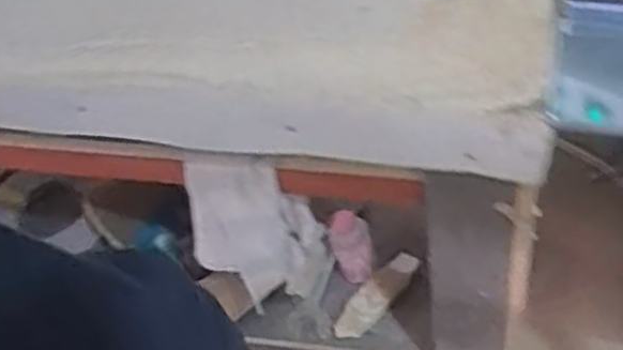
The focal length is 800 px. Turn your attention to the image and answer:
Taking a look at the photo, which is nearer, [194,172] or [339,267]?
[194,172]

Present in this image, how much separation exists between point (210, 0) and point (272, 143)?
172mm

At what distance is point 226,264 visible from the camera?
1.078 m

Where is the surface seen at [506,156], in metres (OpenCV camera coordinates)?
(0.191, -0.017, 0.772)

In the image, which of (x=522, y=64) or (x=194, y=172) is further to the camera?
(x=194, y=172)

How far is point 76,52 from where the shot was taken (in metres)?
0.863

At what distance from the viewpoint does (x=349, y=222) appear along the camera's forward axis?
1.241 m

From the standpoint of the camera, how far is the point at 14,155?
3.352 feet

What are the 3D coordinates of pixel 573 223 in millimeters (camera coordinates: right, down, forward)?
(557, 103, 1677)

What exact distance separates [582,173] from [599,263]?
7.71 inches

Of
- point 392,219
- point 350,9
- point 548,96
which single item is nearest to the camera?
point 548,96

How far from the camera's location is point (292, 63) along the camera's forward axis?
828mm

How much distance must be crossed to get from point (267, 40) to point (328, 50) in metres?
0.070

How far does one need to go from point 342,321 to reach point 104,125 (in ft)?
1.817

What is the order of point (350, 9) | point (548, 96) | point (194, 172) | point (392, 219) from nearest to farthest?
point (548, 96), point (350, 9), point (194, 172), point (392, 219)

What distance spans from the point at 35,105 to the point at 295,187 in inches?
11.73

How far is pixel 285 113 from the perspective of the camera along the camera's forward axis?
2.663 feet

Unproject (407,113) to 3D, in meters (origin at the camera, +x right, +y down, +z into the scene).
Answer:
(0.092, -0.058, 0.763)

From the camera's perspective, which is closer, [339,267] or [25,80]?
[25,80]

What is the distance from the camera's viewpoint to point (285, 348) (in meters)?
1.319

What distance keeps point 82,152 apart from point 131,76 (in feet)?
0.540

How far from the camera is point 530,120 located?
28.53 inches

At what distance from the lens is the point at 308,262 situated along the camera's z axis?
3.668 feet
